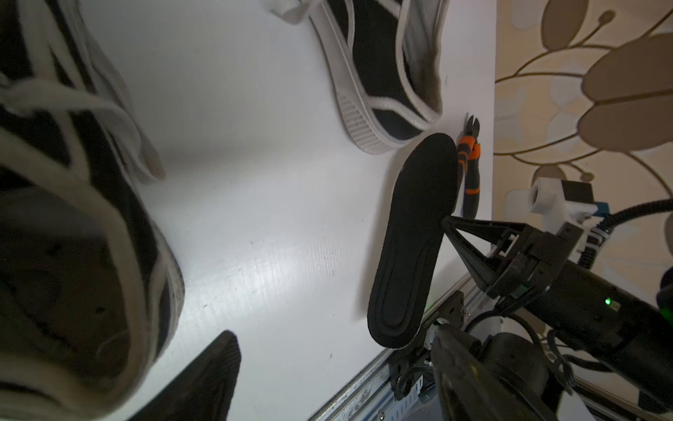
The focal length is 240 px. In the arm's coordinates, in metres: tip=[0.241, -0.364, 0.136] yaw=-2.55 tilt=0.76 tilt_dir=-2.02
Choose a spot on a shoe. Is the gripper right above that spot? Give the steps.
Shoe: pixel (92, 287)
Spot straight below the gripper: (240, 265)
Gap right in the picture ≈ -0.080 m
Gap up in the picture ≈ 0.010 m (measured in the arm's xy plane; from this camera angle, the point appears below the landing spot)
Picture right, in the arm's axes = (cos(yaw), sin(yaw)) = (cos(-2.55), sin(-2.55)) = (-0.830, -0.558)
Picture up, in the arm's axes = (-sin(yaw), cos(yaw)) = (0.558, -0.830)
Move = gap right × picture right + gap up × picture up = -0.080 × (-0.830, -0.558) + 0.010 × (0.558, -0.830) = (0.072, 0.036) m
Goal = tip + move = (0.241, -0.364) + (0.072, 0.036) = (0.313, -0.328) m
Length of the move = √(0.072² + 0.036²) = 0.080 m
Lined up (within 0.02 m)? 0.080 ≥ 0.02, so no
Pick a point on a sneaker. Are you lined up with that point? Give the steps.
Sneaker: pixel (379, 37)
Spot straight below the gripper: (240, 265)
Gap right in the picture ≈ 0.076 m
Gap up in the picture ≈ 0.153 m
Picture right, in the arm's axes = (cos(yaw), sin(yaw)) = (cos(-2.55), sin(-2.55)) = (-0.830, -0.558)
Picture up, in the arm's axes = (-sin(yaw), cos(yaw)) = (0.558, -0.830)
Move = gap right × picture right + gap up × picture up = 0.076 × (-0.830, -0.558) + 0.153 × (0.558, -0.830) = (0.022, -0.169) m
Goal = tip + move = (0.241, -0.364) + (0.022, -0.169) = (0.263, -0.533) m
Length of the move = √(0.022² + (-0.169)²) = 0.170 m
Lined up (within 0.02 m)? 0.170 ≥ 0.02, so no
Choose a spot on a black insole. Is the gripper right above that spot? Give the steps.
Black insole: pixel (426, 189)
Spot straight below the gripper: (240, 265)
Gap right in the picture ≈ 0.209 m
Gap up in the picture ≈ 0.053 m
Picture right, in the arm's axes = (cos(yaw), sin(yaw)) = (cos(-2.55), sin(-2.55)) = (-0.830, -0.558)
Picture up, in the arm's axes = (-sin(yaw), cos(yaw)) = (0.558, -0.830)
Move = gap right × picture right + gap up × picture up = 0.209 × (-0.830, -0.558) + 0.053 × (0.558, -0.830) = (-0.144, -0.161) m
Goal = tip + move = (0.241, -0.364) + (-0.144, -0.161) = (0.097, -0.525) m
Length of the move = √((-0.144)² + (-0.161)²) = 0.216 m
Lined up (within 0.02 m)? 0.216 ≥ 0.02, so no
